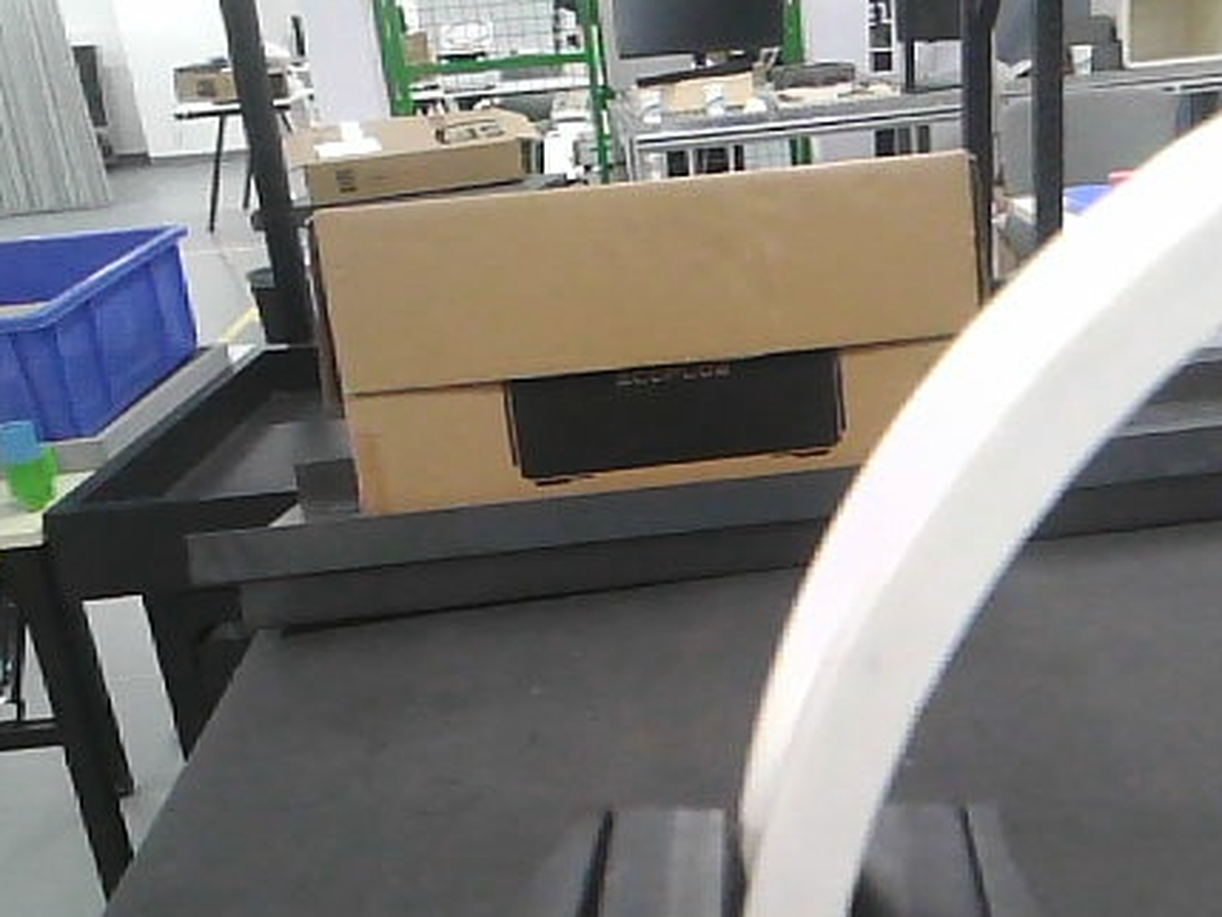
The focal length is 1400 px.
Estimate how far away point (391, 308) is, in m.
0.953
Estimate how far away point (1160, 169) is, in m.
0.092
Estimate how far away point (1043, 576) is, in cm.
100.1
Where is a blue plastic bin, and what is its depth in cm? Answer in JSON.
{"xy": [112, 331], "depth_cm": 157.8}
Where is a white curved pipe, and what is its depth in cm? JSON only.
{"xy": [1112, 306], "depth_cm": 8.3}
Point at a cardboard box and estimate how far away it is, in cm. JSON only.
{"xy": [579, 340], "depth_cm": 97.5}
